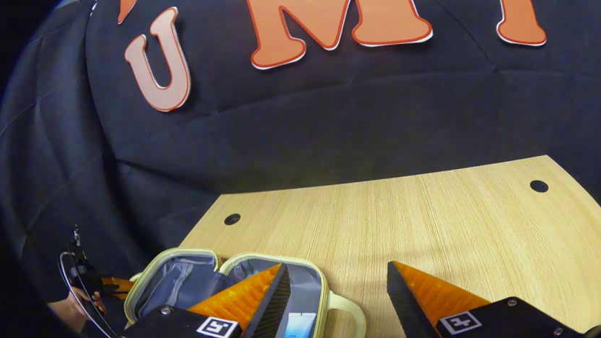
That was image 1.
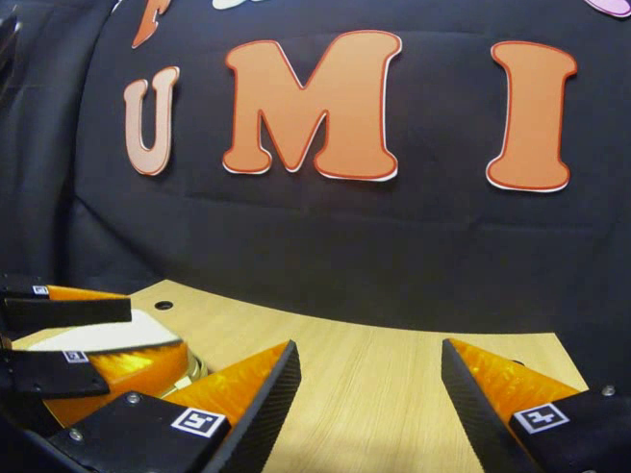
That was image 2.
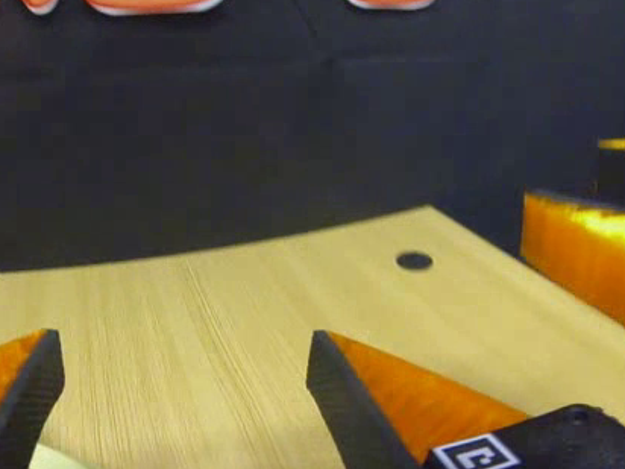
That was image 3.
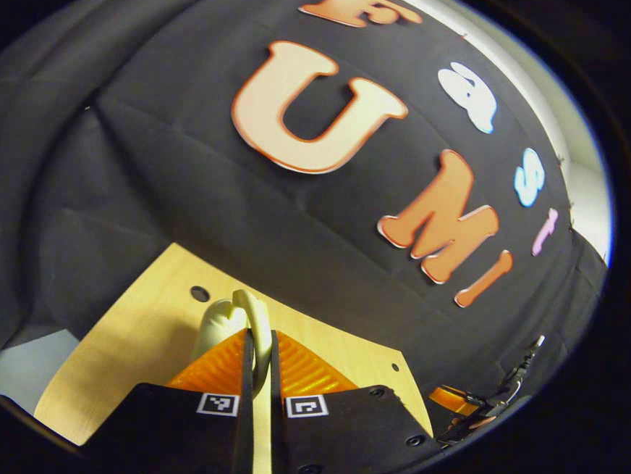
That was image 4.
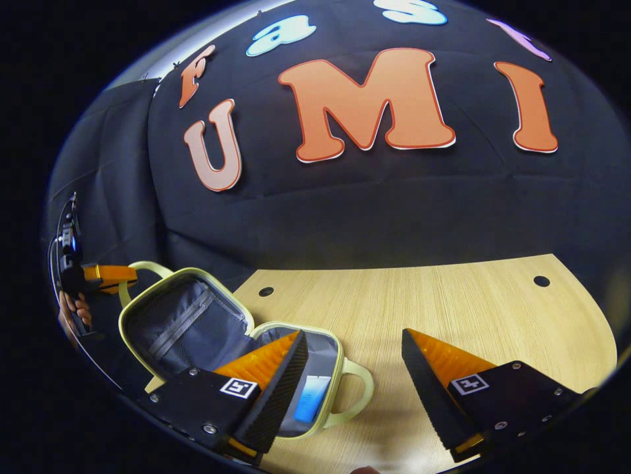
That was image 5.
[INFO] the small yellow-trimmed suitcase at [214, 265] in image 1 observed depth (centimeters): 40.7
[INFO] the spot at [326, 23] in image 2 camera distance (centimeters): 43.3
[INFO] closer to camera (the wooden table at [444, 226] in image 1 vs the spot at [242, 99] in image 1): wooden table at [444, 226] in image 1
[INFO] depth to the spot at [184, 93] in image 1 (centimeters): 48.9
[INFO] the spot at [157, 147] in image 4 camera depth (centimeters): 45.5
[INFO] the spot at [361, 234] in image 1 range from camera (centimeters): 44.8
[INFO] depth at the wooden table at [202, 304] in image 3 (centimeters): 66.6
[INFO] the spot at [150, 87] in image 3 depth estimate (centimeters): 54.7
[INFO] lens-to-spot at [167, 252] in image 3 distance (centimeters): 73.2
